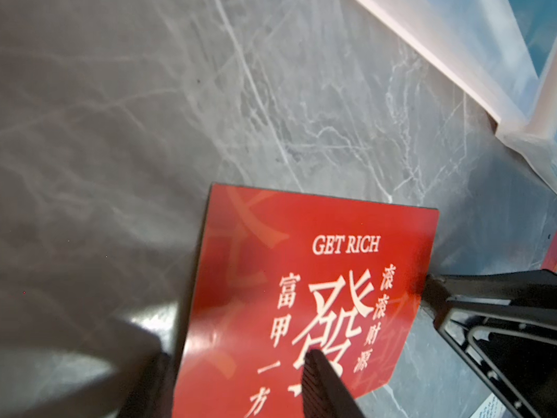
(1) From the viewpoint of this shot, is point (320,209) under 30 cm away? (yes/no)
Solution: yes
(2) how far between the red card at (304,291) and point (144,26)
In cm, please. Answer in a sentence.
Solution: In the real scene, the red card at (304,291) and point (144,26) are separated by 9.7 cm, point to point.
(3) What's the camera's distance to point (164,314)? In cm, please. Answer in a sentence.
Solution: The distance from the camera to point (164,314) comes out to 9.3 cm.
(4) I'm trying to tell which is farther from the camera, point (144,26) or the red card at (304,291). Answer in a sentence.
Solution: Comparing how far point (144,26) and the red card at (304,291) are from the camera, the farther is the red card at (304,291).
(5) Is point (459,337) farther from the camera than point (63,410), or is it the other way around? Answer in a sentence.
Solution: Between point (459,337) and point (63,410), the greater distance from the camera belongs to point (459,337).
(6) Find the depth of point (405,103). In cm, please. Answer in a sentence.
Solution: Measured from the camera, point (405,103) is 14.3 cm away.
(7) Distance of point (416,283) from the lens? In cm, please. Answer in a sentence.
Solution: Point (416,283) appears at a camera distance of 19.7 cm.
(8) How far is point (63,410) located from point (416,283)? In cm, please. Answer in a sentence.
Solution: The real-world distance between point (63,410) and point (416,283) is approximately 16.7 cm.
